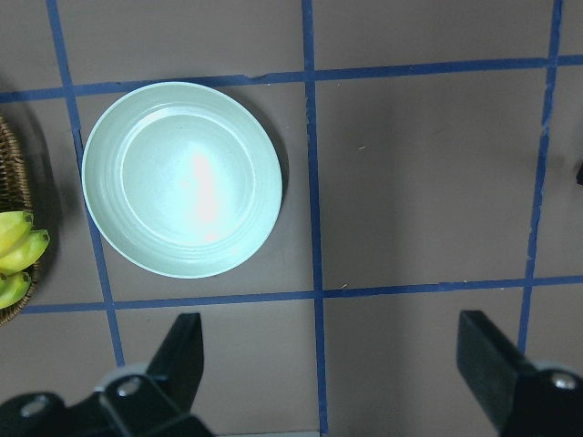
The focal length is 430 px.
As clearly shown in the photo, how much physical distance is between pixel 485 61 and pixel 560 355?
35.9cm

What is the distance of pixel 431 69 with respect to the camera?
0.42 m

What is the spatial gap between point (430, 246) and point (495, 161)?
111 mm

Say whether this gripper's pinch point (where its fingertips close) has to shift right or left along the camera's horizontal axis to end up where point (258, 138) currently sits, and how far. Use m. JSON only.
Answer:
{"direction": "left", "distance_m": 0.051}

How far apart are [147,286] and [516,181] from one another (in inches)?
16.49

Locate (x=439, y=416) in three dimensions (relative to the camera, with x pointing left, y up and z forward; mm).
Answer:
(-177, -251, 535)

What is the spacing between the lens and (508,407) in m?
0.11

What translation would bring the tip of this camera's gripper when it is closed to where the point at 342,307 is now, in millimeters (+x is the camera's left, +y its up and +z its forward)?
(-38, -65, 331)

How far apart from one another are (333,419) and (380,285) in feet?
0.62

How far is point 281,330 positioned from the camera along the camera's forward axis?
0.50 meters

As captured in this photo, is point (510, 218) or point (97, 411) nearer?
point (97, 411)

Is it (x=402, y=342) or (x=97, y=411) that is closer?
(x=97, y=411)

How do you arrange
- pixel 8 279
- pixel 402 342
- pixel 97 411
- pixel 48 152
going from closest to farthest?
pixel 97 411
pixel 8 279
pixel 48 152
pixel 402 342

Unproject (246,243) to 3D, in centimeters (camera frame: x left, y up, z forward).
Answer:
(5.5, -2.8, 44.8)

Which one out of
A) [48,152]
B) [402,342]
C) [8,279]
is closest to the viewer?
[8,279]

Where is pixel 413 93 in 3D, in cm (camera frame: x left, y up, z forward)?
(-11.4, 12.4, 42.5)

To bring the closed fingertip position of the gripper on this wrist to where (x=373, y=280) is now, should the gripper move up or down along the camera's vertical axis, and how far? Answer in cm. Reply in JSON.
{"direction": "down", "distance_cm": 3.3}

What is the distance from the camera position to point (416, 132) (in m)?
0.43

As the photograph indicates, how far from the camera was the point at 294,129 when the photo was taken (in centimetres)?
43.4

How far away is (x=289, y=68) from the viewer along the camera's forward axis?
417 mm

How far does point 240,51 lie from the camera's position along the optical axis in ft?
1.35

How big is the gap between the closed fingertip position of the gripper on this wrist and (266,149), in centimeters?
28.5

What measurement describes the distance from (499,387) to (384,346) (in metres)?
0.41

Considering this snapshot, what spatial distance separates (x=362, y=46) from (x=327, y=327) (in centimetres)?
30.7

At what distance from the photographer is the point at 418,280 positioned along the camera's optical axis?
0.48 m

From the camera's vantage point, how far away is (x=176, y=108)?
0.42m

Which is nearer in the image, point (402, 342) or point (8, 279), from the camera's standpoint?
point (8, 279)
